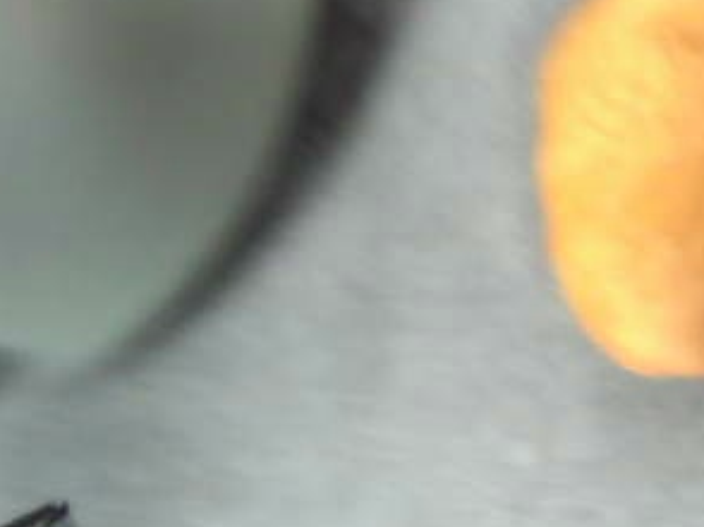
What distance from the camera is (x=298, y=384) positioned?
0.31 meters

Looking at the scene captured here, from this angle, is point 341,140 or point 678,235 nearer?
point 678,235

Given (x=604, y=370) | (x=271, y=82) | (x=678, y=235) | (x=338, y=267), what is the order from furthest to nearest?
(x=338, y=267) > (x=271, y=82) > (x=604, y=370) > (x=678, y=235)

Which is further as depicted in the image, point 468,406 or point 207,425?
point 207,425

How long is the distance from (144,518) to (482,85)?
0.534 feet

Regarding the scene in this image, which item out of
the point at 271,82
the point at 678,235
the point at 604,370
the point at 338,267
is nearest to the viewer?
the point at 678,235

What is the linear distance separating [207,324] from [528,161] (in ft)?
0.36

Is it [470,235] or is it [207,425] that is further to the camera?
[207,425]

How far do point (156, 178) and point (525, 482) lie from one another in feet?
0.39

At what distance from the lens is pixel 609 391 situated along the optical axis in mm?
260

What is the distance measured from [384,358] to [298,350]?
29 millimetres

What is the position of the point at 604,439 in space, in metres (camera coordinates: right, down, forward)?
(0.062, 0.043, 0.259)

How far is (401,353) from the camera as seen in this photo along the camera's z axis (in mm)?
293

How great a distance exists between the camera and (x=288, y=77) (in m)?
0.29

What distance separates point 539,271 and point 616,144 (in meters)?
0.07

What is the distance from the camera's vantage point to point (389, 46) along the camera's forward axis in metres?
0.31

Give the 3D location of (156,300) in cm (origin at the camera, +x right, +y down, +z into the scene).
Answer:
(-5.2, 1.0, 29.8)

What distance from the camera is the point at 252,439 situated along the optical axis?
0.31m

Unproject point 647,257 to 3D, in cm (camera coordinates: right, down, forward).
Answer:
(5.8, -0.1, 20.6)

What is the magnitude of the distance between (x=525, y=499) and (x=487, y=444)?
0.058 ft

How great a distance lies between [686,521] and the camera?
245 mm

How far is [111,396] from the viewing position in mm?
346

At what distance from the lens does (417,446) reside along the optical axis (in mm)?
286
